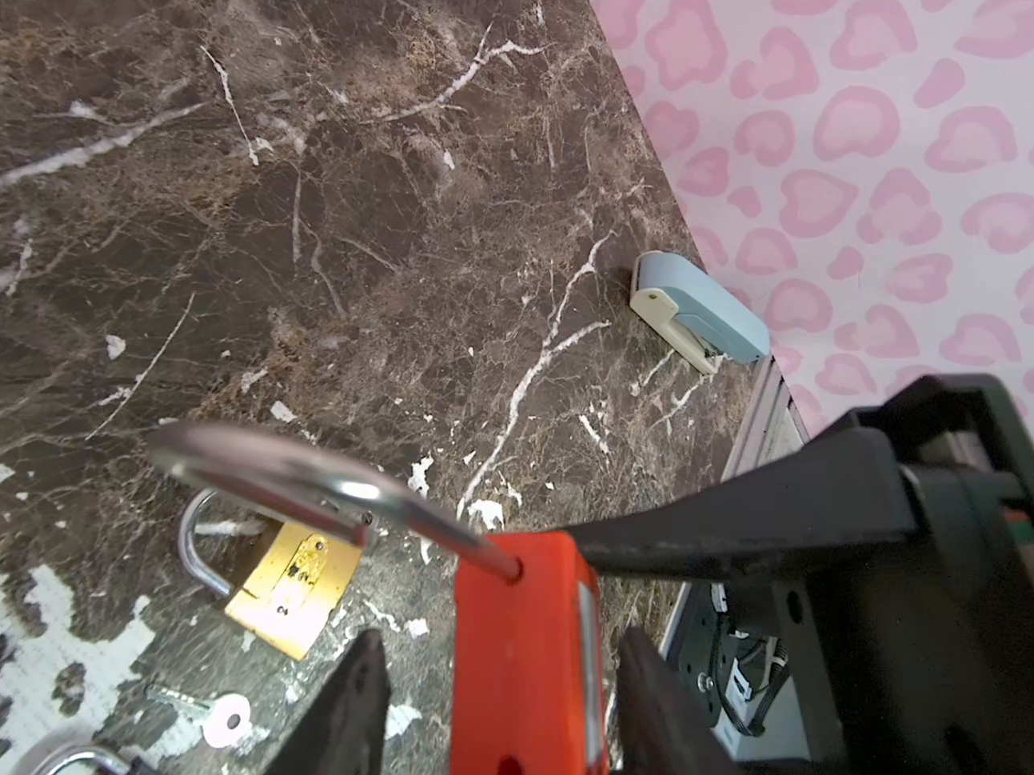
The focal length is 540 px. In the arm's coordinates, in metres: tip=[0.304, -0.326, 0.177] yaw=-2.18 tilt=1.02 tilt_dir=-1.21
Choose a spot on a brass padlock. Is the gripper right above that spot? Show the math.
Brass padlock: at (287, 596)
Going straight down, the gripper lands at: (493, 661)
Gap right in the picture ≈ 0.027 m (measured in the arm's xy plane; from this camera angle, the point appears left of the landing spot)
Gap up in the picture ≈ 0.000 m
Picture right, in the arm's axes = (cos(yaw), sin(yaw)) = (cos(-2.18), sin(-2.18)) = (-0.572, -0.820)
Picture up, in the arm's axes = (-sin(yaw), cos(yaw)) = (0.820, -0.572)
Move = gap right × picture right + gap up × picture up = 0.027 × (-0.572, -0.820) + 0.000 × (0.820, -0.572) = (-0.015, -0.022) m
Goal = tip + move = (0.304, -0.326) + (-0.015, -0.022) = (0.289, -0.348) m
Length of the move = √((-0.015)² + (-0.022)²) = 0.027 m
Lined up (within 0.02 m)? 0.027 ≥ 0.02, so no
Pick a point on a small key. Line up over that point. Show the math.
Small key: at (223, 716)
Going straight down, the gripper lands at: (493, 661)
Gap right in the picture ≈ 0.014 m (measured in the arm's xy plane; from this camera angle, the point appears left of the landing spot)
Gap up in the picture ≈ -0.040 m
Picture right, in the arm's axes = (cos(yaw), sin(yaw)) = (cos(-2.18), sin(-2.18)) = (-0.572, -0.820)
Picture up, in the arm's axes = (-sin(yaw), cos(yaw)) = (0.820, -0.572)
Move = gap right × picture right + gap up × picture up = 0.014 × (-0.572, -0.820) + (-0.040) × (0.820, -0.572) = (-0.041, 0.011) m
Goal = tip + move = (0.304, -0.326) + (-0.041, 0.011) = (0.263, -0.315) m
Length of the move = √((-0.041)² + 0.011²) = 0.042 m
Lined up to begin with (within 0.02 m)? 0.042 ≥ 0.02, so no
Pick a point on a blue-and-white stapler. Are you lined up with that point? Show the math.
Blue-and-white stapler: at (681, 302)
Going straight down, the gripper lands at: (493, 661)
Gap right in the picture ≈ 0.327 m
Gap up in the picture ≈ 0.195 m
Picture right, in the arm's axes = (cos(yaw), sin(yaw)) = (cos(-2.18), sin(-2.18)) = (-0.572, -0.820)
Picture up, in the arm's axes = (-sin(yaw), cos(yaw)) = (0.820, -0.572)
Move = gap right × picture right + gap up × picture up = 0.327 × (-0.572, -0.820) + 0.195 × (0.820, -0.572) = (-0.027, -0.380) m
Goal = tip + move = (0.304, -0.326) + (-0.027, -0.380) = (0.277, -0.706) m
Length of the move = √((-0.027)² + (-0.380)²) = 0.381 m
Lined up (within 0.02 m)? 0.381 ≥ 0.02, so no
